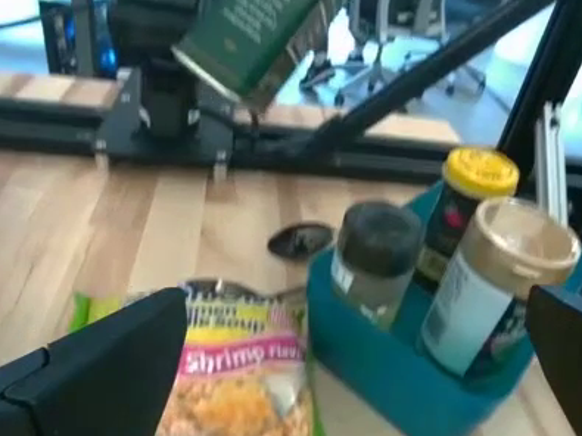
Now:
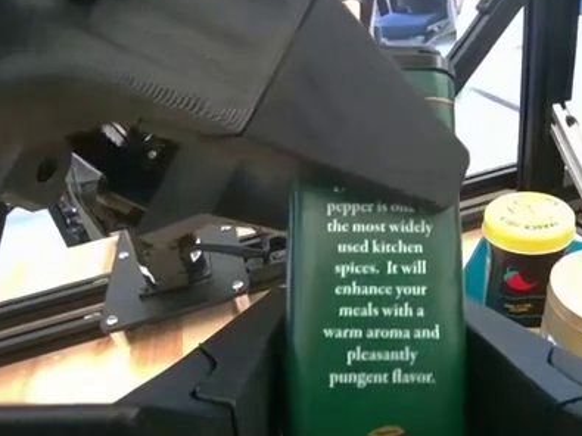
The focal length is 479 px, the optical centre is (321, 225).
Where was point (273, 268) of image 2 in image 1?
[255, 159]
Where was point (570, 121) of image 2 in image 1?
[554, 123]
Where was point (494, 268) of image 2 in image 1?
[441, 199]
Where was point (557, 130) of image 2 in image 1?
[540, 126]
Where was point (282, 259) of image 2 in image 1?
[266, 153]
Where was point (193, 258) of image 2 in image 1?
[190, 120]
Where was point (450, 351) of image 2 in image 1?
moved
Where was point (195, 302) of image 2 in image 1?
[178, 153]
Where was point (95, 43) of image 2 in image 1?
out of view
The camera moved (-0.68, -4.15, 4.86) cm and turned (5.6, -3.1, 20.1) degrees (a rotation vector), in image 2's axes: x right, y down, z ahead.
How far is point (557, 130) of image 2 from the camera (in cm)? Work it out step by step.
Same point in image 1: (540, 126)
Lens distortion: small
With the camera's turn undone = (540, 126) rotated by (-5.6, 3.1, -20.1) degrees = (526, 98)
Disparity in y = 98 − 130 = -32 px
Pixels from centre = 98 − 225 = -127 px
Depth = (focal length × move down − pixels from centre × move ahead) / disparity = (479 × (-4.15) − (-127) × 4.86) / (-32) = (-1987.85 − (-617.22)) / (-32) = -1370.63 / (-32) = 42.8 cm
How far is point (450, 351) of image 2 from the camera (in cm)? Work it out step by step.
Same point in image 1: it moved, so can't triangulate
Depth by eye ≈ 8.1 cm
